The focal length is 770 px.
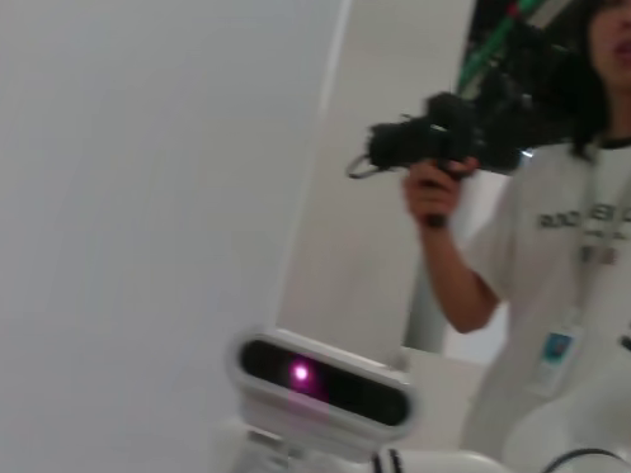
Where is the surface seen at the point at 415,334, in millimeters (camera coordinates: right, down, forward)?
(295, 289, 2313)

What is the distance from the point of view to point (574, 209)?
1.083 metres

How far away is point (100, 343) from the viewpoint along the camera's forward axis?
81.6cm

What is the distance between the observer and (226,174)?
0.848 m

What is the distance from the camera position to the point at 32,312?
2.660 ft

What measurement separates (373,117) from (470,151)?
846mm

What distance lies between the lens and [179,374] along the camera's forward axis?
82.3 cm

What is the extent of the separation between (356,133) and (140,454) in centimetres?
119.8

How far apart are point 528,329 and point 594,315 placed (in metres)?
0.106

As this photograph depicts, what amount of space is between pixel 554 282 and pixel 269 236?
1.462 ft

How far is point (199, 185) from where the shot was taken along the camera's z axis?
84.3cm

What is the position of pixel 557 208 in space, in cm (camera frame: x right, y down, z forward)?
(33.8, -4.0, 110.3)

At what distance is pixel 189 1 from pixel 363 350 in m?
1.129

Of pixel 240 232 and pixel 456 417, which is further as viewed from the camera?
pixel 456 417

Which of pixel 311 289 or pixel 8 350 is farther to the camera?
pixel 311 289

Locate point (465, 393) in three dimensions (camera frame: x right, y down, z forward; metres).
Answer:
(0.345, 0.363, 1.824)

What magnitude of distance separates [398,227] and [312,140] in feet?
3.321

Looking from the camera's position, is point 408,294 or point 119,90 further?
point 408,294

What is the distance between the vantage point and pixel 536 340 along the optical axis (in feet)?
3.524

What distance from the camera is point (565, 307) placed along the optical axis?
3.449 feet

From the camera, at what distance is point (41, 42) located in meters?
0.836
